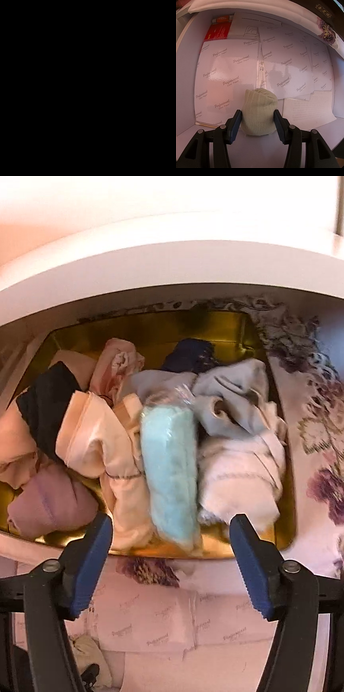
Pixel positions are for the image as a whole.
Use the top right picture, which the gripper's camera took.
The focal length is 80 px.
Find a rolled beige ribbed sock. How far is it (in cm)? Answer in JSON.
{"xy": [259, 112], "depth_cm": 10.7}
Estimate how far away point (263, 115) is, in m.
0.106
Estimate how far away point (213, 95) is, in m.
0.134
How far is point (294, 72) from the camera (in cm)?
15.3
